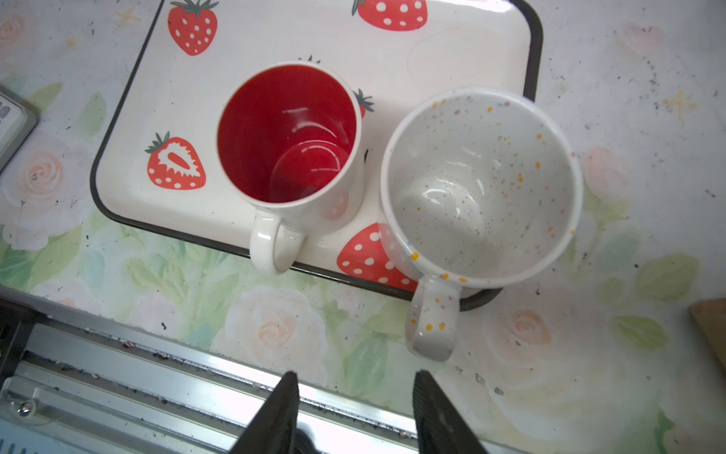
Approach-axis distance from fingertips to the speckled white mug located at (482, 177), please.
around 11.2 cm
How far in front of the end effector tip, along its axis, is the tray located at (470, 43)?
around 22.3 cm
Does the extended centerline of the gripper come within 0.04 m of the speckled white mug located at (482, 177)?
no
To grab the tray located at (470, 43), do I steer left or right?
right
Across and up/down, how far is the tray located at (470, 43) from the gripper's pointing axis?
10.9 cm to the right and 13.4 cm up
